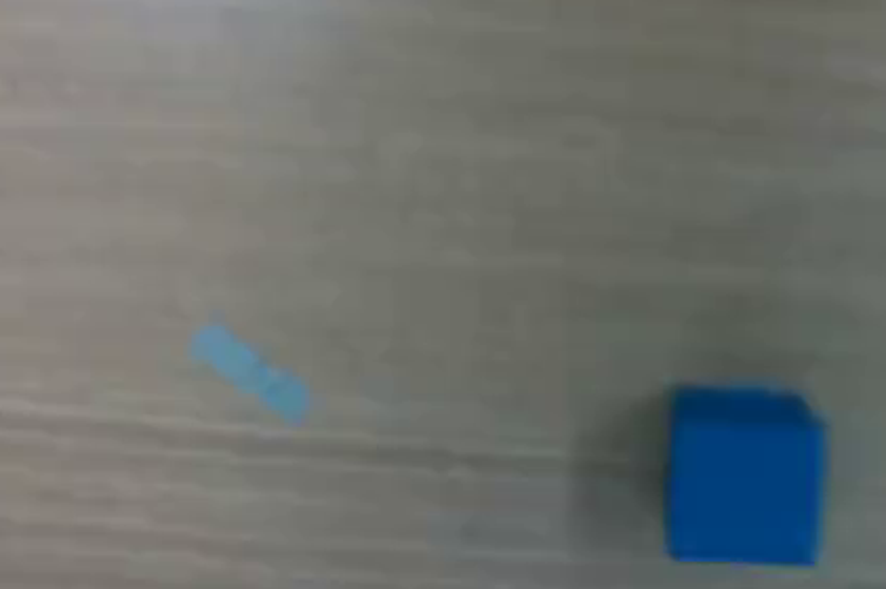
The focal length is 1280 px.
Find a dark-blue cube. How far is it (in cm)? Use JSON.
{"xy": [748, 449], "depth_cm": 21.7}
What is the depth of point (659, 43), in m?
0.228
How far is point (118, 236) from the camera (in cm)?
23.4
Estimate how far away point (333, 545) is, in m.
0.246
